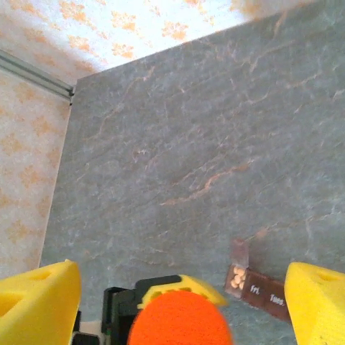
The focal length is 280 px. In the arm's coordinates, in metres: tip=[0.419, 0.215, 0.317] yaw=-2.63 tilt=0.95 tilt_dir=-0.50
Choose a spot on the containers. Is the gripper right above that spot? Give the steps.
Containers: at (260, 289)
Spot straight below the gripper: (336, 262)
Gap right in the image ~ -0.086 m
Gap up in the image ~ -0.032 m
Image right, in the arm's axes = (cos(yaw), sin(yaw)) = (cos(-2.63), sin(-2.63)) = (-0.872, -0.490)
Image up, in the arm's axes = (-sin(yaw), cos(yaw)) = (0.490, -0.872)
Move = gap right * image right + gap up * image up = -0.086 * (-0.872, -0.490) + (-0.032) * (0.490, -0.872) = (0.059, 0.070) m
Target = tip + move = (0.419, 0.215) + (0.059, 0.070) = (0.478, 0.285) m
Distance to move = sqrt(0.059**2 + 0.070**2) = 0.092 m
Lined up (within 0.02 m)? 0.092 >= 0.02, so no
